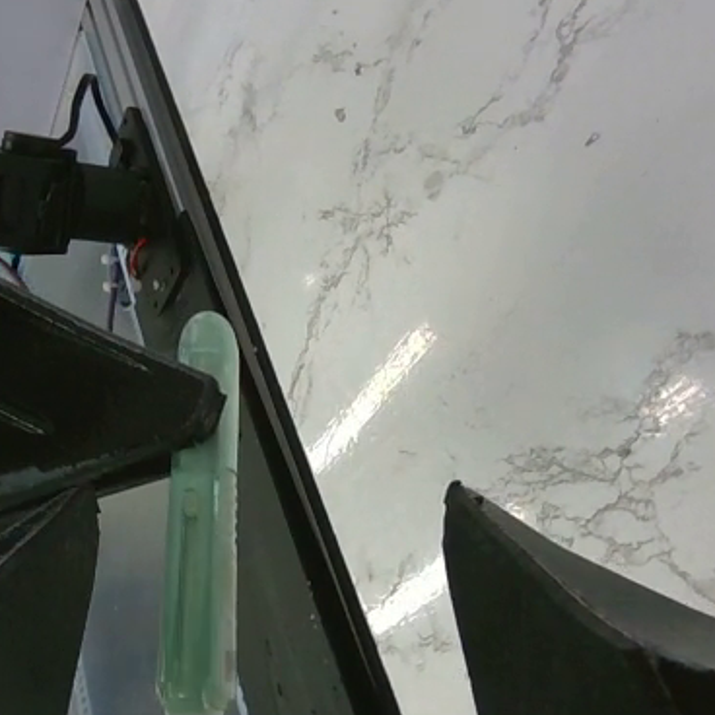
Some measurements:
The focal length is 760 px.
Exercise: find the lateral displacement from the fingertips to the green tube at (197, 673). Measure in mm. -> Left 13 millimeters.
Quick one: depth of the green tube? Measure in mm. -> 140 millimeters.
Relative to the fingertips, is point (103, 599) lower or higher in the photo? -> Lower.
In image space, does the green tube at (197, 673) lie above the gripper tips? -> No.
